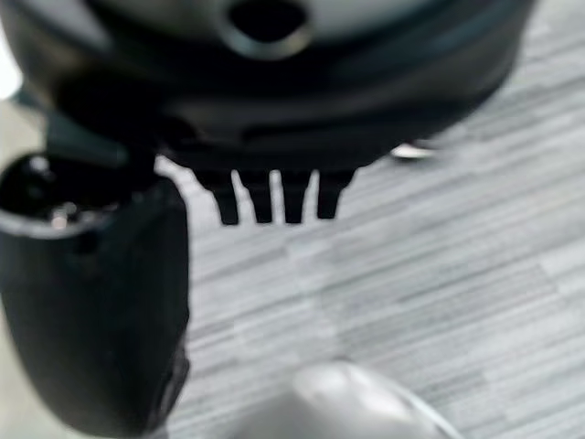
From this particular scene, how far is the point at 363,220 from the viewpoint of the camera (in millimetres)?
688

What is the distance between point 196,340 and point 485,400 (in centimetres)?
58.1

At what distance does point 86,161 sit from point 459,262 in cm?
68.6

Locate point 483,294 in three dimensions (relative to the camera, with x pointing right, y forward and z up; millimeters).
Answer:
(396, 564, -137)

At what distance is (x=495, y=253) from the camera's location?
59.6 cm

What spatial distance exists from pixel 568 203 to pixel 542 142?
0.181 m

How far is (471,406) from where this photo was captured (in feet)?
1.596

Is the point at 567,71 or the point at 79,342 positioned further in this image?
the point at 567,71

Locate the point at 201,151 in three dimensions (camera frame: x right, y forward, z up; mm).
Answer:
(-21, 64, 18)

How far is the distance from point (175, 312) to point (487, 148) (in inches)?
34.18

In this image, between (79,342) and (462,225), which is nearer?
(79,342)

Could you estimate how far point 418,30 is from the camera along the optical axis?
0.046 m

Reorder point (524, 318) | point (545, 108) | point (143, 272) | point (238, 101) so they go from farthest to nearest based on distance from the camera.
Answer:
point (545, 108)
point (524, 318)
point (143, 272)
point (238, 101)

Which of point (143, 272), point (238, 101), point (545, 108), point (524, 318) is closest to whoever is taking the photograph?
point (238, 101)

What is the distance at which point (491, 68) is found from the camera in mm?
53

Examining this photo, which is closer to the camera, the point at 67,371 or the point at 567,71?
the point at 67,371

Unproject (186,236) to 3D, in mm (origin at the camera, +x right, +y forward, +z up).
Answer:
(-33, 87, -3)

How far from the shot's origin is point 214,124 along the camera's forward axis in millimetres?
57

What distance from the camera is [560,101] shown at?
2.425 feet

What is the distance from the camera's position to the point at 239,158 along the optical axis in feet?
0.223

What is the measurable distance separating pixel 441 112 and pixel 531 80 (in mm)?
1069

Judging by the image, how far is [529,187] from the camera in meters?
0.650

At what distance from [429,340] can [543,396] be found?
19.7cm
